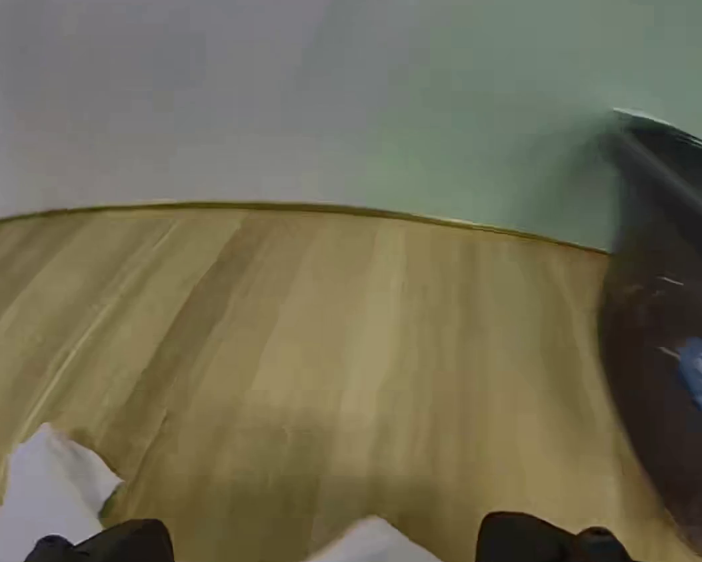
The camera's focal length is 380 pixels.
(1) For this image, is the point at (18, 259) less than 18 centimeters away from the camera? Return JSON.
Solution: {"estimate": false}
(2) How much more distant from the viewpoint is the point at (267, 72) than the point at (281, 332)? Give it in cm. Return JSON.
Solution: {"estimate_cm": 6.3}
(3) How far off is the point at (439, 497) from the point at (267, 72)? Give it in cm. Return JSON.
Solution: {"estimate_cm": 35.8}
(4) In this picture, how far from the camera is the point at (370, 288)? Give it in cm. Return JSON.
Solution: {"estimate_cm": 29.1}
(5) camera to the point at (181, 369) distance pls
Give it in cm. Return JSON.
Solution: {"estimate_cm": 22.6}
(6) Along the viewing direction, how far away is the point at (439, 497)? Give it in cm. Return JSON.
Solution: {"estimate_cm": 16.7}
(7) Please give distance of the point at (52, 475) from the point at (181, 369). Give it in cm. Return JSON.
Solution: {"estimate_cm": 10.9}
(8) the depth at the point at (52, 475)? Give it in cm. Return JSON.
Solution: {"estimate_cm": 15.4}
